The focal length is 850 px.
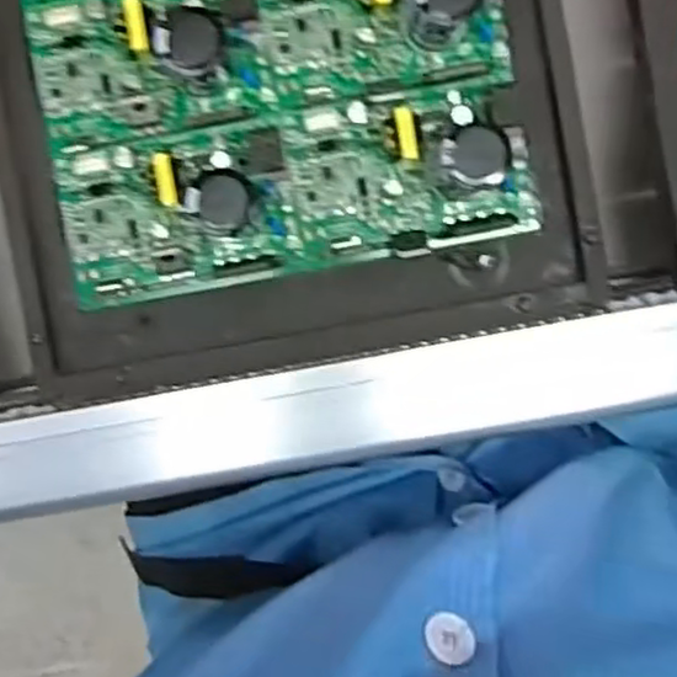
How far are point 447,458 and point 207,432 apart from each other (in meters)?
0.263

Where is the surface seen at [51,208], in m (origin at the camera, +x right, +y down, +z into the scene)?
(-0.136, -0.062, 0.394)

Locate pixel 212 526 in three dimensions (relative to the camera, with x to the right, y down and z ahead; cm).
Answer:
(-8.1, 11.9, 53.9)

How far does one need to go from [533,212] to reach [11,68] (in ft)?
0.826

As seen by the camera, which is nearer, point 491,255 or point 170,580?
point 491,255

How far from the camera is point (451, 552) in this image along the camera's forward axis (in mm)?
350

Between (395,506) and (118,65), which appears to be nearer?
(118,65)

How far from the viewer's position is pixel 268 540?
52.7 centimetres

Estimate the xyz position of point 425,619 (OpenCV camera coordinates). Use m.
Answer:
(0.032, 0.106, 0.327)

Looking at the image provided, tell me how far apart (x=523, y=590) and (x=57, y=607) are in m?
0.962

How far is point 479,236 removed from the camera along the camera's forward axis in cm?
39.1

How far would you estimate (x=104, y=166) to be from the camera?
0.393m

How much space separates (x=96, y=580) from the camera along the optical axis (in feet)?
3.771

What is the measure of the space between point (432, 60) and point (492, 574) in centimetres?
22.9

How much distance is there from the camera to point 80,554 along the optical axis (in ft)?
3.719

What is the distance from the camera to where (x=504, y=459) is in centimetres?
51.4

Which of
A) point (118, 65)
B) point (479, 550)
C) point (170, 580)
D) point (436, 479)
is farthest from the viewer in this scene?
point (170, 580)

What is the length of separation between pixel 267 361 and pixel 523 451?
0.187 m

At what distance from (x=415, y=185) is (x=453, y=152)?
4.4 cm

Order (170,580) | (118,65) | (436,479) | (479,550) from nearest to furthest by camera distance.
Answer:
(479,550), (118,65), (436,479), (170,580)

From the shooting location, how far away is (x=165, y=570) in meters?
0.574

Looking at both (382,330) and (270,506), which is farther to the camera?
(270,506)

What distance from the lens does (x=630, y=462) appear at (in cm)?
42.1
